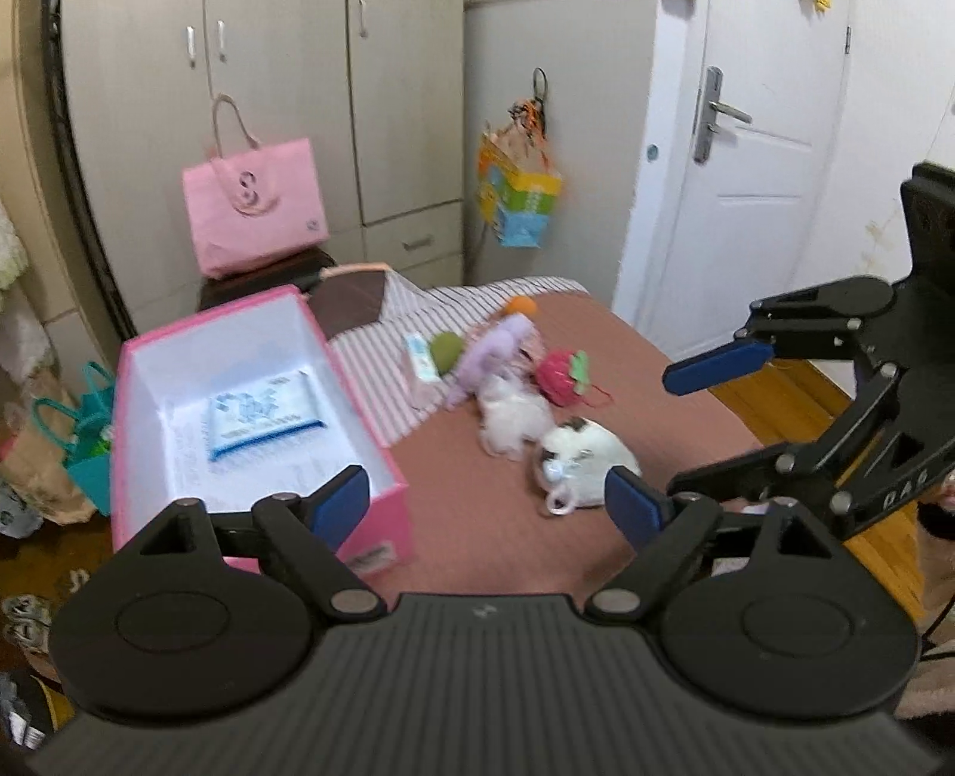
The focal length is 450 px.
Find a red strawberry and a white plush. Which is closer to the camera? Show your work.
Red strawberry: at (561, 372), depth ≈ 46.7 cm
White plush: at (588, 456), depth ≈ 35.3 cm
Comparison: 35.3 < 46.7
Closer: white plush
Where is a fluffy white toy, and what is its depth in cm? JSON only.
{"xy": [513, 418], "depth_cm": 41.8}
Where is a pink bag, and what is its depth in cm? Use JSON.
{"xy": [257, 209], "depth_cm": 86.4}
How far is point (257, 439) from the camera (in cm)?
40.4
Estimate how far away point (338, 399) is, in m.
0.383
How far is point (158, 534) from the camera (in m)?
0.068
